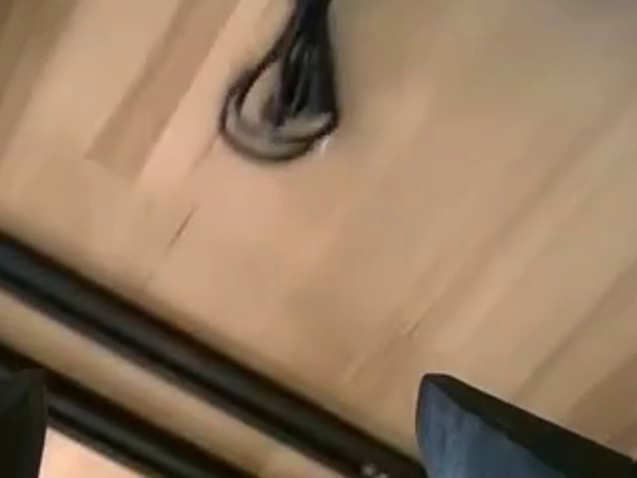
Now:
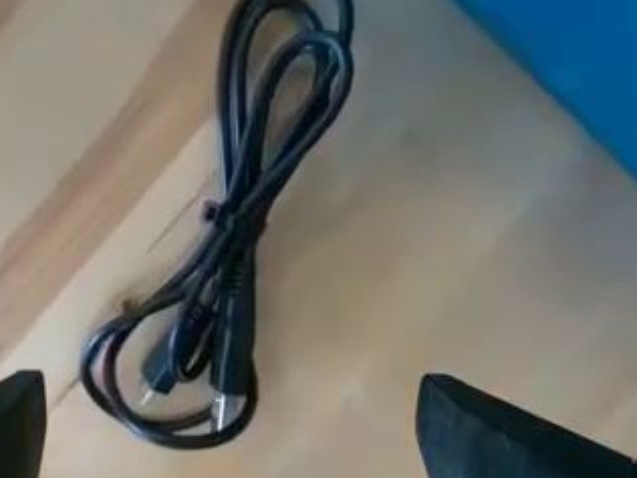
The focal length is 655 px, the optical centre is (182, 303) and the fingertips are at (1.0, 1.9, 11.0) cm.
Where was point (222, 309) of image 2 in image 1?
[309, 60]
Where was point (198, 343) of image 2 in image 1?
[296, 89]
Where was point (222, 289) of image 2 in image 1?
[306, 46]
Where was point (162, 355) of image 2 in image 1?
[272, 103]
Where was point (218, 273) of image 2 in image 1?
[302, 35]
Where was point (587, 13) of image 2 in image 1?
out of view
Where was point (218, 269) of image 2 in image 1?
[302, 32]
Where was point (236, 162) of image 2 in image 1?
out of view
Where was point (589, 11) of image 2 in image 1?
out of view
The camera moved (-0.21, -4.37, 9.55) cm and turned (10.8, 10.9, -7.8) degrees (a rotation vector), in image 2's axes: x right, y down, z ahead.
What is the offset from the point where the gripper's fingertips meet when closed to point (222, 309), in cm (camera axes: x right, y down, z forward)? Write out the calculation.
Same point in image 1: (309, 60)
Lens distortion: small
With the camera's turn undone = (309, 60) rotated by (-10.8, -10.9, 7.8) degrees = (201, 206)
Shift in y = 206 - 309 = -103 px
Pixels from centre = 206 - 303 = -97 px
Depth = (focal length * move down - pixels from centre * move ahead) / shift = (655 * (-4.37) - (-97) * 9.55) / (-103) = (-2862.35 - (-926.35)) / (-103) = -1936 / (-103) = 18.8 cm
Right of the camera = (x - centre x) * depth / focal length = (222 - 182) * 18.8 / 655 = 1.1 cm
Down from the camera = (y - centre y) * depth / focal length = (309 - 303) * 18.8 / 655 = 0.2 cm
Offset = (right, down, depth) - fingertips = (1.1, 0.2, 18.8) - (1.0, 1.9, 11.0) = (0.1, -1.7, 7.8) cm
If I closed now, would that point be between the fingertips? no
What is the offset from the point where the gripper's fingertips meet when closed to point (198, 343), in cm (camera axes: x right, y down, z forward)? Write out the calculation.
Same point in image 1: (296, 89)
Lens distortion: small
With the camera's turn undone = (296, 89) rotated by (-10.8, -10.9, 7.8) degrees = (186, 230)
Shift in y = 230 - 343 = -113 px
Pixels from centre = 230 - 303 = -73 px
Depth = (focal length * move down - pixels from centre * move ahead) / shift = (655 * (-4.37) - (-73) * 9.55) / (-113) = (-2862.35 - (-697.15)) / (-113) = -2165.2 / (-113) = 19.2 cm
Right of the camera = (x - centre x) * depth / focal length = (198 - 182) * 19.2 / 655 = 0.5 cm
Down from the camera = (y - centre y) * depth / focal length = (343 - 303) * 19.2 / 655 = 1.2 cm
Offset = (right, down, depth) - fingertips = (0.5, 1.2, 19.2) - (1.0, 1.9, 11.0) = (-0.5, -0.7, 8.2) cm
If I closed now, would that point be between the fingertips? no
